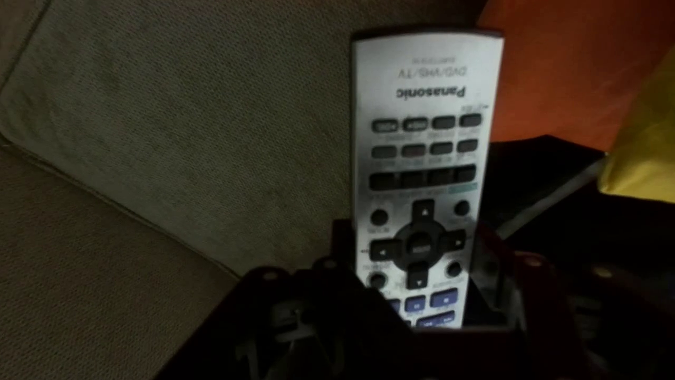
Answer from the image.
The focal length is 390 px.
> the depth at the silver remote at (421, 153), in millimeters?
135 millimeters
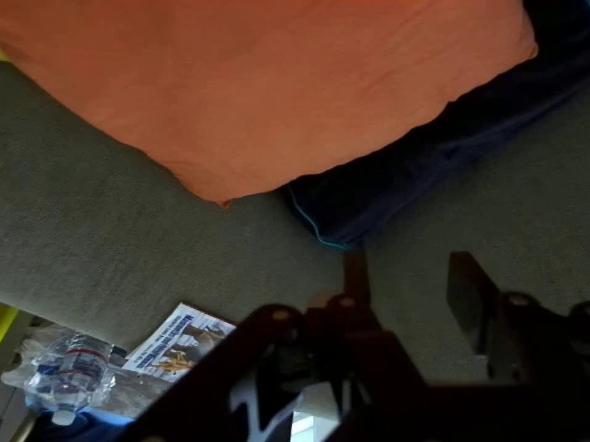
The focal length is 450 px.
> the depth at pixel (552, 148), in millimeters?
515 millimeters
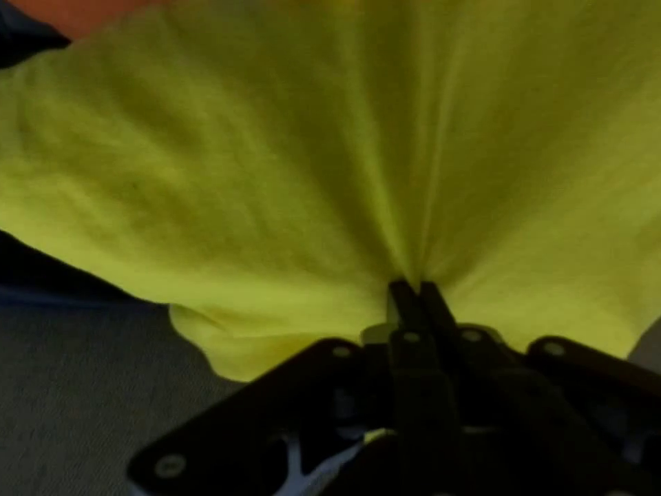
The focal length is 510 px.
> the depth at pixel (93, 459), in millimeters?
381 millimeters
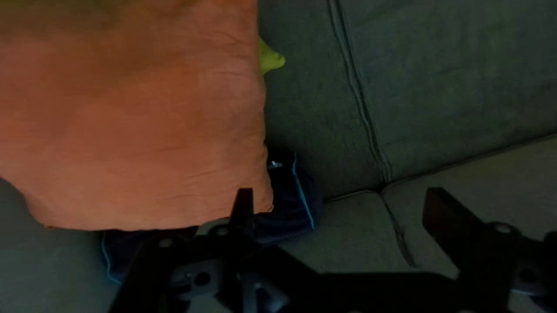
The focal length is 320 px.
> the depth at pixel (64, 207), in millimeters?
467 millimeters
